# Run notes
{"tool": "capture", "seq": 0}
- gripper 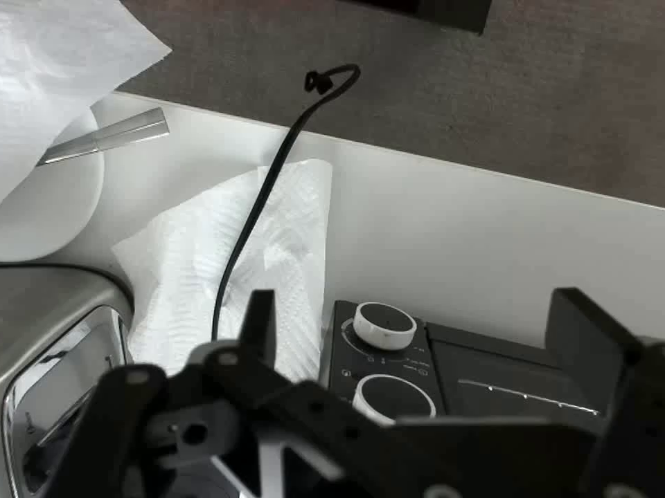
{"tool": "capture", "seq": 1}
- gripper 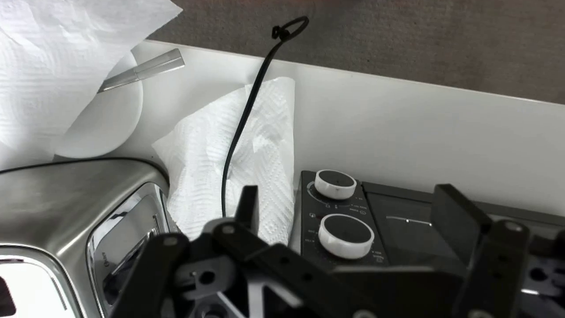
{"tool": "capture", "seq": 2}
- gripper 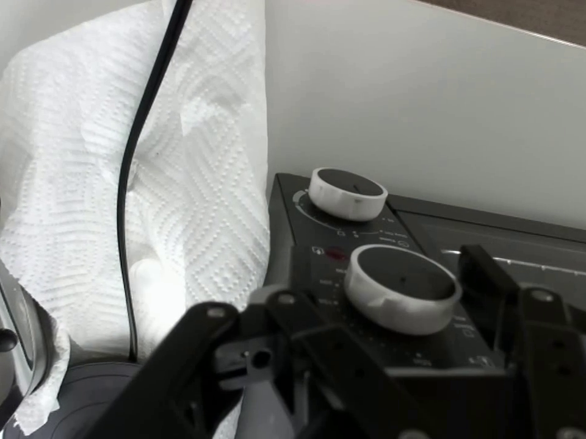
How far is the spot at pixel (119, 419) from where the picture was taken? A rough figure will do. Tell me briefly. Somewhere near 8 cm.
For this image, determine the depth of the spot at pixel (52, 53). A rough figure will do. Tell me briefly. The spot at pixel (52, 53) sits about 23 cm away.
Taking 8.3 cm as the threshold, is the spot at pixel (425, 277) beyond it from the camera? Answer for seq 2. yep
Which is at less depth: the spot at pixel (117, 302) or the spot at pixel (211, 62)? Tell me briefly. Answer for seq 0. The spot at pixel (117, 302) is the nearer one.
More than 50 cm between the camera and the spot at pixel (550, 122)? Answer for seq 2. nope
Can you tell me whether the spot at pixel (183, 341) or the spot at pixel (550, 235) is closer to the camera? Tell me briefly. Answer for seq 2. The spot at pixel (183, 341), I think.
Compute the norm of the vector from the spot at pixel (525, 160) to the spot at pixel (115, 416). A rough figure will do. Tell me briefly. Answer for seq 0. ~118 cm
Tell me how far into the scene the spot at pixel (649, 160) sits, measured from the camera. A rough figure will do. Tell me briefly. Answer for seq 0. Roughly 114 cm.
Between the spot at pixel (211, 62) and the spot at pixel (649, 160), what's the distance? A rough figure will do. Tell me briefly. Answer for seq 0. Looks like 99 cm.
